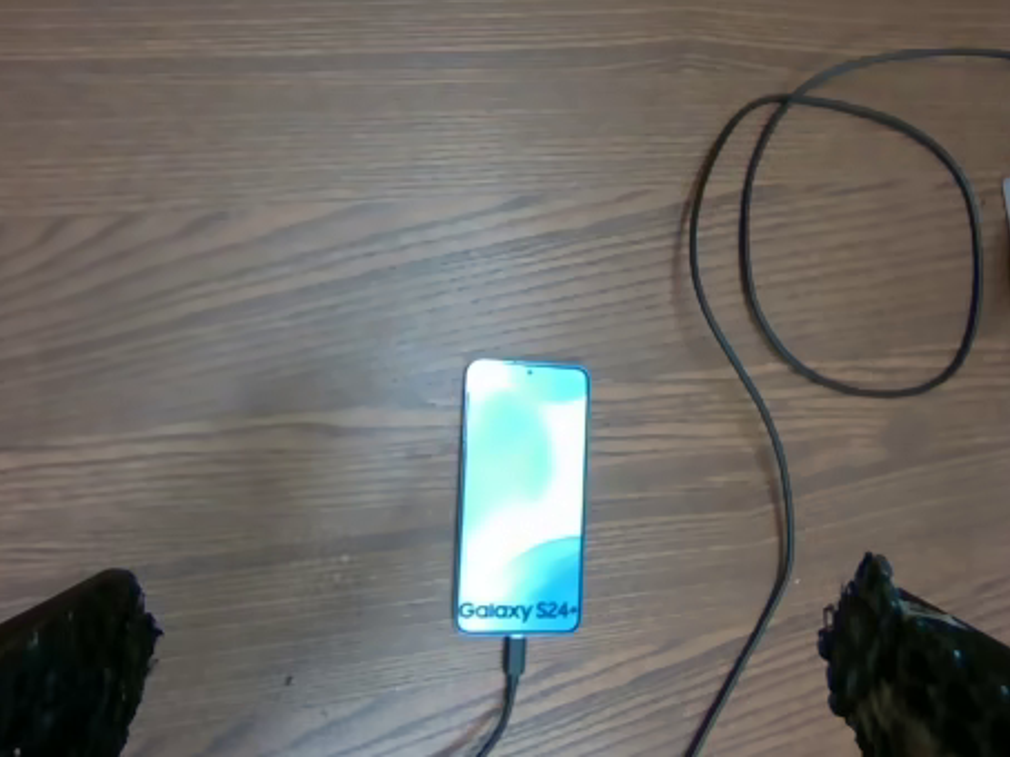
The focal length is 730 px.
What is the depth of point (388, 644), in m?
0.41
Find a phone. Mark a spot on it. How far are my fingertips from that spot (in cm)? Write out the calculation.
Where the fingertips would meet: pixel (497, 613), depth ≈ 9.5 cm
Phone: pixel (492, 602), depth ≈ 42.0 cm
Forward = object depth - fingertip depth = 42.0 - 9.5 = 32.5 cm
Right of the fingertips ≈ -0.6 cm
Down from the fingertips ≈ 10.9 cm
Straight-line distance = √(forward² + right² + down²) = √(32.5² + (-0.6)² + 10.9²) = 34.3 cm
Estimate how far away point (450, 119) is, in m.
0.45
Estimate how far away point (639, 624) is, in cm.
44.4
